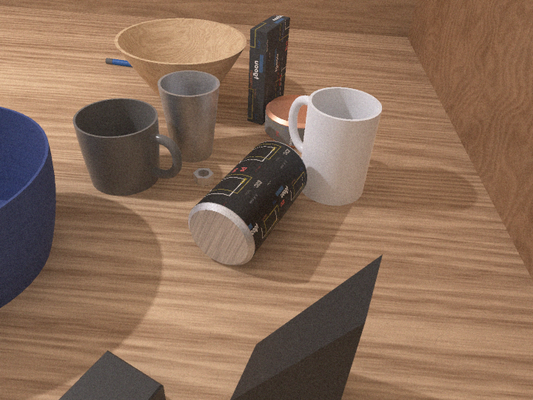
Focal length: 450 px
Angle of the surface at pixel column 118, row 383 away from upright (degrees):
90
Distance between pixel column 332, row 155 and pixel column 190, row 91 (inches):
7.6
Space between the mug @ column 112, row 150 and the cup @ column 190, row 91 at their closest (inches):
0.5
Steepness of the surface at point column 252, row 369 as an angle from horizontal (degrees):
61
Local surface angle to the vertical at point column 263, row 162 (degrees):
87
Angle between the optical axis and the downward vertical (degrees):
51
